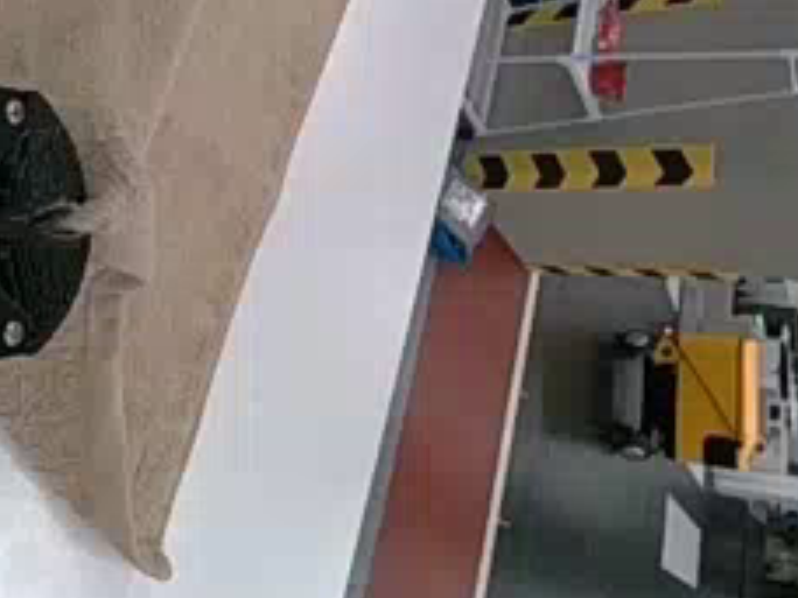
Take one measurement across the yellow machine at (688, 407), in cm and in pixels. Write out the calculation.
Physical span ~ 69.5 cm
Edge pixels: (683, 459), (695, 337)
Apparent span = sqrt((695 - 683)**2 + (459 - 337)**2) = 123 px
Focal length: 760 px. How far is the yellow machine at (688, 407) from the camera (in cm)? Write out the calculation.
Distance from the camera = focal length * physical span / apparent span = 760 * 69.5 / 123 = 429.4 cm
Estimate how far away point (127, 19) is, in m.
0.35
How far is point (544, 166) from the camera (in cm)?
246.6
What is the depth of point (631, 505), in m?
5.01
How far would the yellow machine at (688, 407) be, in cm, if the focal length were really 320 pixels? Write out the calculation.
Distance from the camera = focal length * physical span / apparent span = 320 * 69.5 / 123 = 180.8 cm
